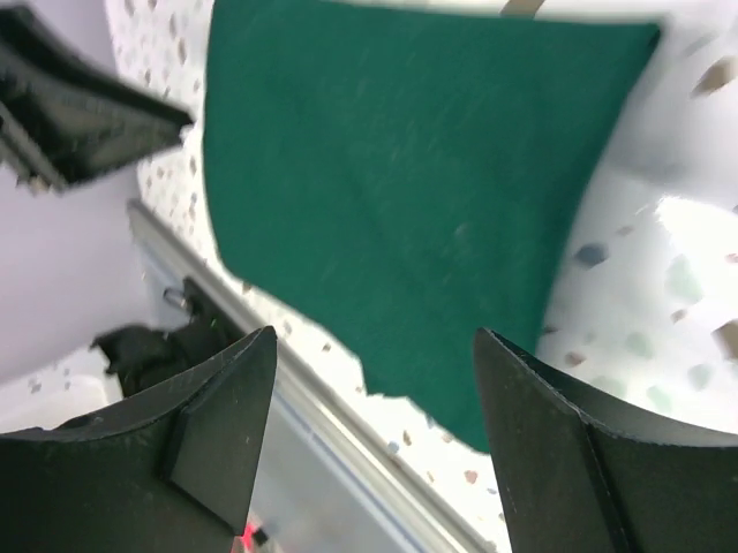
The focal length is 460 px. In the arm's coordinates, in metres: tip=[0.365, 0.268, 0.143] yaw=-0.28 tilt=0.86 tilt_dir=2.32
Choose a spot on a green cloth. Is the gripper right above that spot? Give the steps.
Green cloth: at (400, 158)
Where the gripper would land: (504, 264)
Offset right in the picture ≈ -0.061 m
Offset up in the picture ≈ 0.038 m
Picture right, in the arm's axes = (cos(yaw), sin(yaw)) = (cos(-0.28), sin(-0.28)) = (0.961, -0.276)
Picture up, in the arm's axes = (-sin(yaw), cos(yaw)) = (0.276, 0.961)
Move = offset right * picture right + offset up * picture up = -0.061 * (0.961, -0.276) + 0.038 * (0.276, 0.961) = (-0.048, 0.053) m
Goal = tip + move = (0.365, 0.268) + (-0.048, 0.053) = (0.317, 0.321) m
Distance to move = sqrt((-0.048)^2 + 0.053^2) = 0.072 m
Lined up (within 0.02 m)? 0.072 >= 0.02, so no
